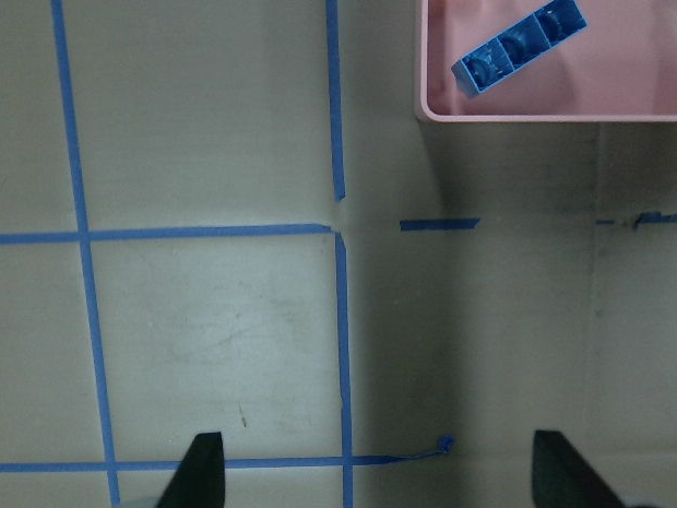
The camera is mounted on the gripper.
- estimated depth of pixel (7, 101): 46 centimetres.
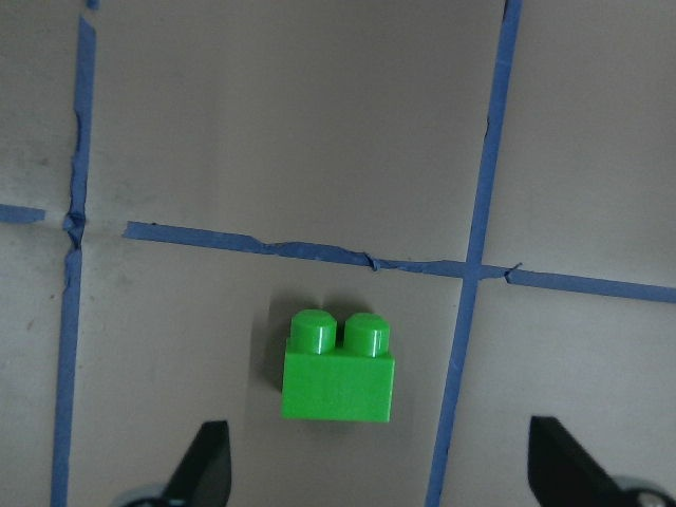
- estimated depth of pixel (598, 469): 11 centimetres.
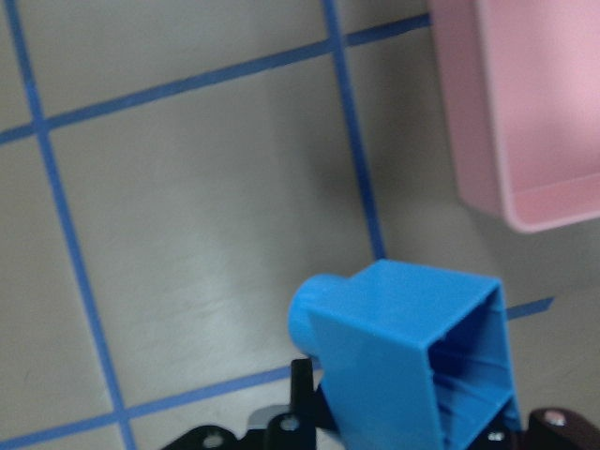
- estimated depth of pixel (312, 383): 13 centimetres.
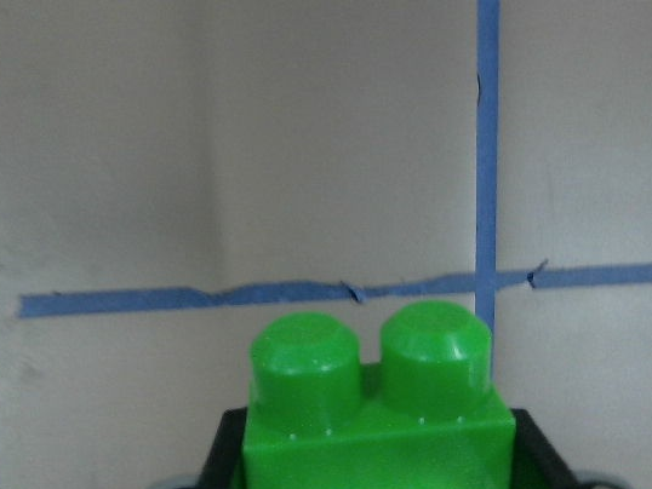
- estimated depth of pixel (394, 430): 13 centimetres.
